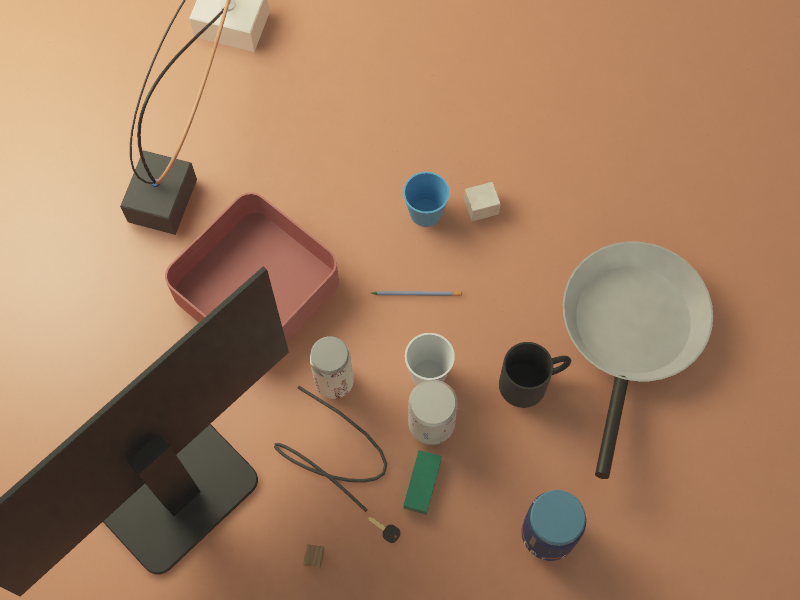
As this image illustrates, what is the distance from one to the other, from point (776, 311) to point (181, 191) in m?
1.00

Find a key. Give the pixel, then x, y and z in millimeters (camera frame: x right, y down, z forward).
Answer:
(387, 531), at (-19, 353, 1895)

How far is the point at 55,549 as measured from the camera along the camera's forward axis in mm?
1690

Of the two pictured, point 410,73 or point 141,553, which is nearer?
point 141,553

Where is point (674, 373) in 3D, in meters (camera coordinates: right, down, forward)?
(0.430, 0.115, 1.944)

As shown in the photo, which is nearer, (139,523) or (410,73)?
(139,523)

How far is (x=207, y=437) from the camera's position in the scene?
1.95 m

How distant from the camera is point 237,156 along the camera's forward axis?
213.9 centimetres

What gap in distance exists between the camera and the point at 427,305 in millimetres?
2036

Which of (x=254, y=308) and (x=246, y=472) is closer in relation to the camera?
(x=254, y=308)

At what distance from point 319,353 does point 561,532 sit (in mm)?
442

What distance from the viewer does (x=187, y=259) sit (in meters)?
2.02

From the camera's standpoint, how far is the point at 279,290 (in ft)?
6.70

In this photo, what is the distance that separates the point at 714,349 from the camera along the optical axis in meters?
2.01

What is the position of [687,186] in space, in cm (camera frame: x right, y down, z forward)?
(49.0, -19.3, 211.5)

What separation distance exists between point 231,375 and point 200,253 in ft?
1.23

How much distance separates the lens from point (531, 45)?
2.22 metres

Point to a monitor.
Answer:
[144, 451]

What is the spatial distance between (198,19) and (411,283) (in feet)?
1.98
